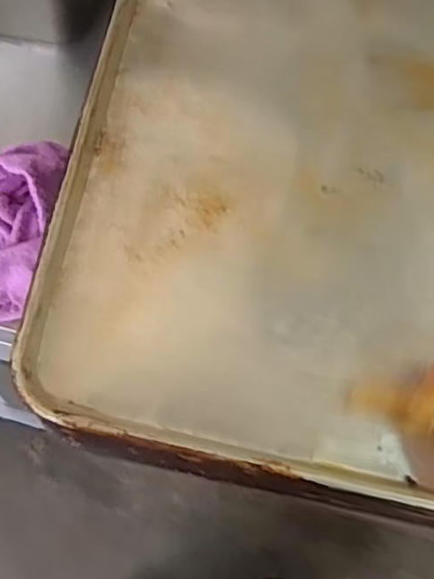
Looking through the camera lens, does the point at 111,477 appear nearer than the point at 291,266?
No

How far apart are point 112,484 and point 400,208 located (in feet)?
3.04

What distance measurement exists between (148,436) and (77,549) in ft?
3.13

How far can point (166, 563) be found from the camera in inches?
49.76

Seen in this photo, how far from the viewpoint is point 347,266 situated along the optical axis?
18.73 inches

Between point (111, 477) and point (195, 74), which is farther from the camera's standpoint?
point (111, 477)

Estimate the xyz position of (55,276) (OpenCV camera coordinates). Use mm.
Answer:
(-108, -8, 434)

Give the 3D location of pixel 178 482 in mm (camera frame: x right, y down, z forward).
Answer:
(-76, 358, 1288)

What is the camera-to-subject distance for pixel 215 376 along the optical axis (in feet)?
1.47

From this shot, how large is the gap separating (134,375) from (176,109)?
0.686ft

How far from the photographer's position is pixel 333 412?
0.44 meters

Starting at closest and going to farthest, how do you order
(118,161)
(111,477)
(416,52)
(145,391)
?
1. (145,391)
2. (118,161)
3. (416,52)
4. (111,477)

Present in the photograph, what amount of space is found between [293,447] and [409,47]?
1.122 feet

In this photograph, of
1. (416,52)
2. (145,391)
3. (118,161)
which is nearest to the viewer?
(145,391)

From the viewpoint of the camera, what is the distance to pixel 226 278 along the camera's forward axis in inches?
18.37

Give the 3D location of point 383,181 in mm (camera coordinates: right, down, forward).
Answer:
(121, -81, 498)

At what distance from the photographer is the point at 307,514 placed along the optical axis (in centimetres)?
129.3

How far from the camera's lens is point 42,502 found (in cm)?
124.8

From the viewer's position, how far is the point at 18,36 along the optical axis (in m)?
0.64

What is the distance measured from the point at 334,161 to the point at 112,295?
0.19 metres

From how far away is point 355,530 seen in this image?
1.29m

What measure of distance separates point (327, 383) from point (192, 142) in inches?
7.80

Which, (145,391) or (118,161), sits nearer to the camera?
(145,391)
